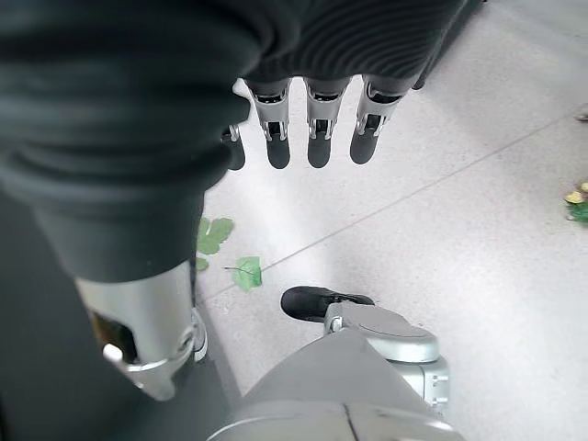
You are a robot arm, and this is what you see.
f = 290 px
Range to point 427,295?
It's roughly 22.8 inches from the lens.
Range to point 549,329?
It's roughly 21.2 inches from the lens.
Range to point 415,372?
It's roughly 9.7 inches from the lens.
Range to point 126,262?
It's roughly 2.4 inches from the lens.
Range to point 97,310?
It's roughly 2.7 inches from the lens.
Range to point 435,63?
It's roughly 26.4 inches from the lens.
